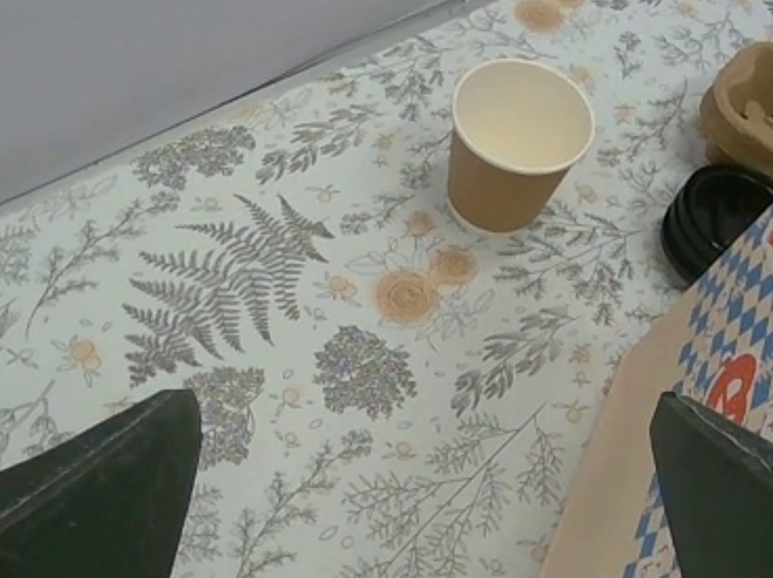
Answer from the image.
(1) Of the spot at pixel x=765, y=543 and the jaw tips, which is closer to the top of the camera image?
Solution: The jaw tips
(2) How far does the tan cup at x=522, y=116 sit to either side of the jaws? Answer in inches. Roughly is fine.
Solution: Right by 2 in
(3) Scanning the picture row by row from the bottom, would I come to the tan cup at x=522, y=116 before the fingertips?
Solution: No
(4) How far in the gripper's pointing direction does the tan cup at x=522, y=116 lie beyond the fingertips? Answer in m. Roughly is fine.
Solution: Approx. 0.36 m
